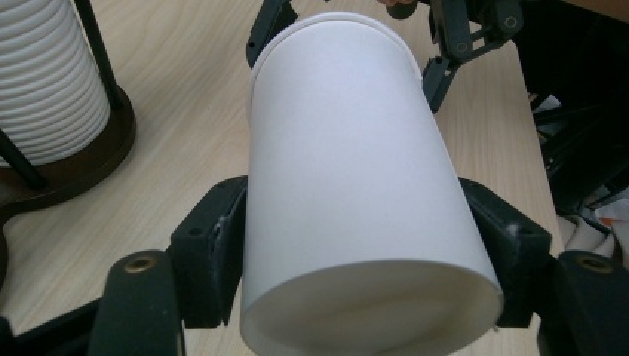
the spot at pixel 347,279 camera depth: 5.5 centimeters
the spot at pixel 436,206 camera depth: 6.1 centimeters
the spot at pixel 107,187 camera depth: 18.3 centimeters
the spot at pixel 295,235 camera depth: 5.9 centimeters
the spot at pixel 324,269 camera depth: 5.3 centimeters
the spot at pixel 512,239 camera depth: 6.4 centimeters
